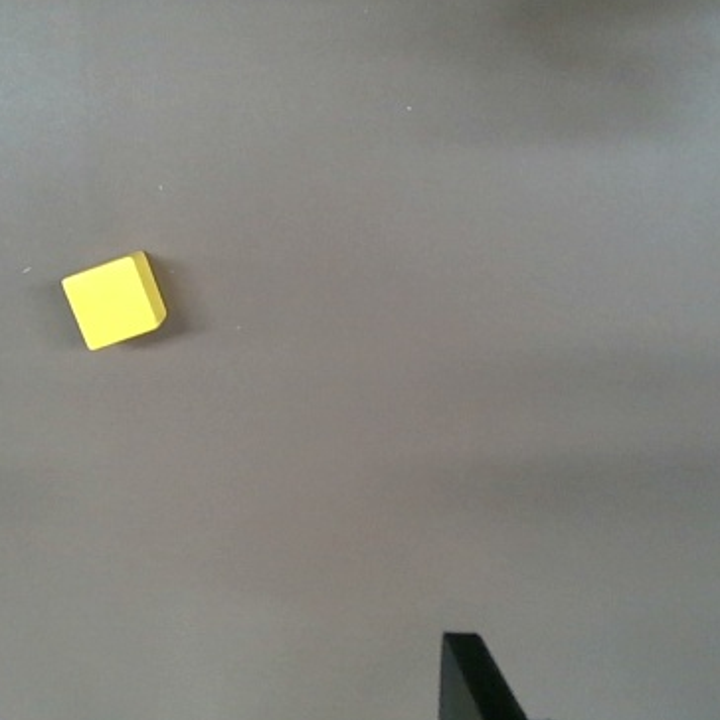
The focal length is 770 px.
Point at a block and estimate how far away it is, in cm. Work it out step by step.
Location: (111, 299)
Edge pixels: (73, 318), (158, 286)
Apparent size = √((158 - 73)² + (318 - 286)²) = 91 px
True size ≈ 5.9 cm
Distance from the camera = focal length × true size / apparent size = 770 × 5.9 / 91 = 49.9 cm
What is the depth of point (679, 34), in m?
0.49
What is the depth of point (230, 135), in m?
0.51
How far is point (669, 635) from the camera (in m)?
0.60
